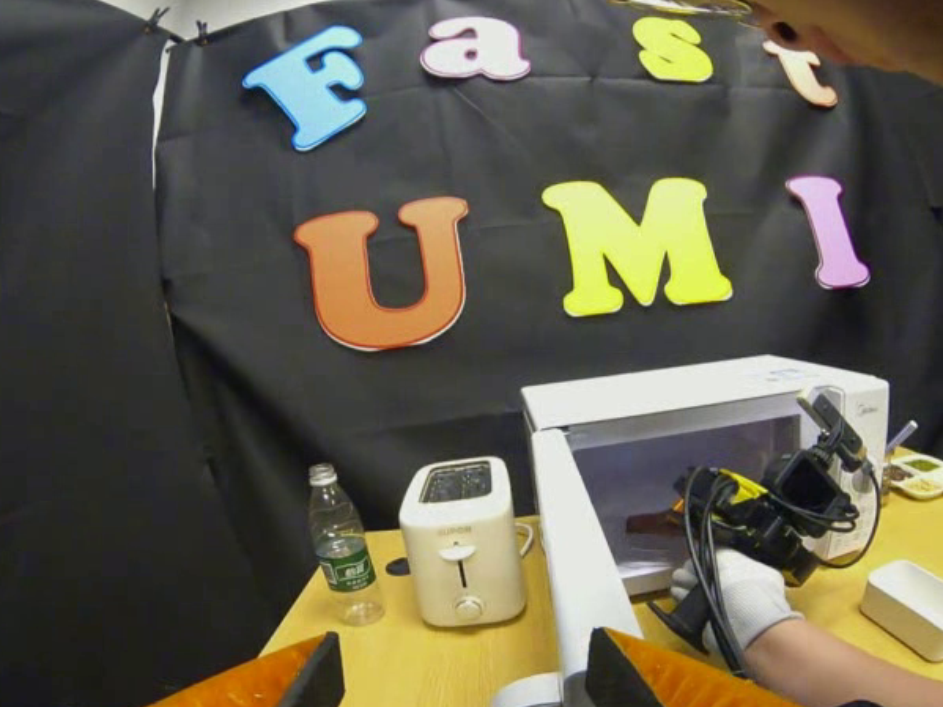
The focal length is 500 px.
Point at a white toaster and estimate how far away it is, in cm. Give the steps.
Position in the image: (455, 517)
Edges: (406, 552), (516, 534)
Apparent size = √((516 - 406)² + (552 - 534)²) = 111 px
True size ≈ 11.0 cm
Distance from the camera = focal length × true size / apparent size = 500 × 11.0 / 111 = 49.5 cm
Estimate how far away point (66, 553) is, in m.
0.516
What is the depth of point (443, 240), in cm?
79.8
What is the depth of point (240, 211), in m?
0.745
